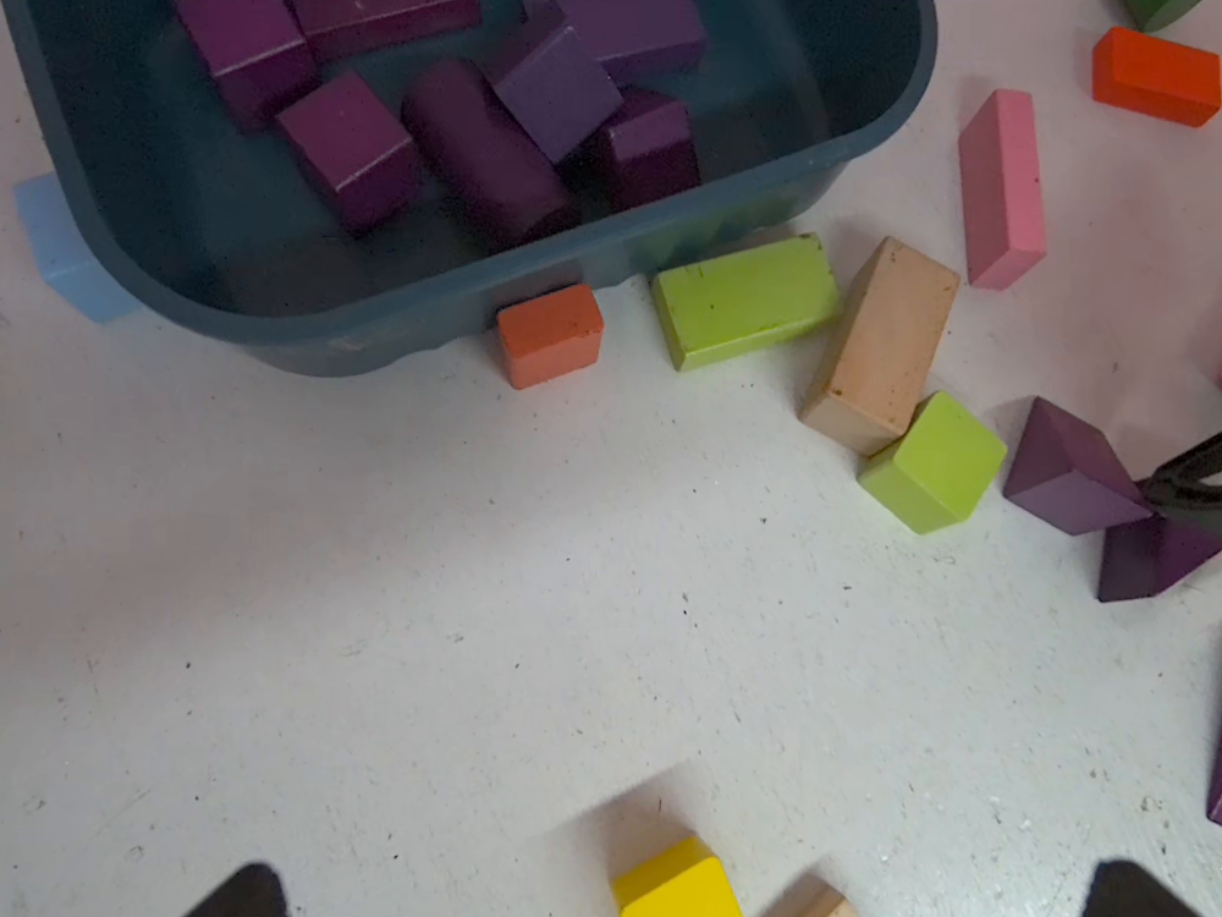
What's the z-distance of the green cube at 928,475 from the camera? Around 10 in.
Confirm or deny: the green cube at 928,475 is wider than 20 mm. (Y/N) Y
